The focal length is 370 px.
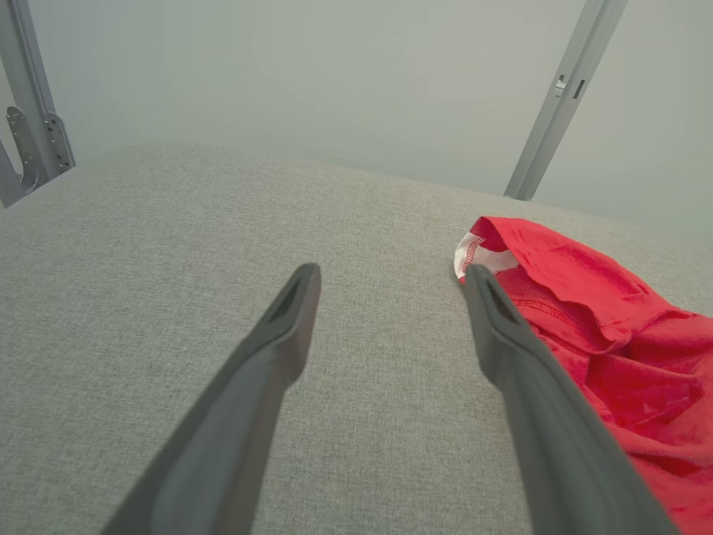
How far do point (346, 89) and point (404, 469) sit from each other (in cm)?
66.0

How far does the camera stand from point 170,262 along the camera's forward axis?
0.277 meters

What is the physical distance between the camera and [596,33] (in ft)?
1.933

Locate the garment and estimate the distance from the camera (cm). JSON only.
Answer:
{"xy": [649, 348], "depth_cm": 21.8}

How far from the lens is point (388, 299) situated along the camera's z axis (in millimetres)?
274

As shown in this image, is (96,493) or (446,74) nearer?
(96,493)

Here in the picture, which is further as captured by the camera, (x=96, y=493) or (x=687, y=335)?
(x=687, y=335)

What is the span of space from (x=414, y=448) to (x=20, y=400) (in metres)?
0.207

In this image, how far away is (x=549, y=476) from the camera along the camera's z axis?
0.056 metres

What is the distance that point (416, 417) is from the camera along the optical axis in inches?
8.32

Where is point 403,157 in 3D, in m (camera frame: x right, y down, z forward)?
(0.099, -0.233, 0.752)

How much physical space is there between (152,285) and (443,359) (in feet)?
0.674

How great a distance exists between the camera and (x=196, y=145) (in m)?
0.465

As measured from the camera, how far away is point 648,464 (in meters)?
0.170

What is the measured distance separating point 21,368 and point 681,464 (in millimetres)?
352

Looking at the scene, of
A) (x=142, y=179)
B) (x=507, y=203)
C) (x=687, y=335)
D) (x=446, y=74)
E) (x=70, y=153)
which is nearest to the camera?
(x=687, y=335)

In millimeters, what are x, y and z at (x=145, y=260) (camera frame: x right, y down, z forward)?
(-156, -6, 277)

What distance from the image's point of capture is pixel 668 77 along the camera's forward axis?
620 mm
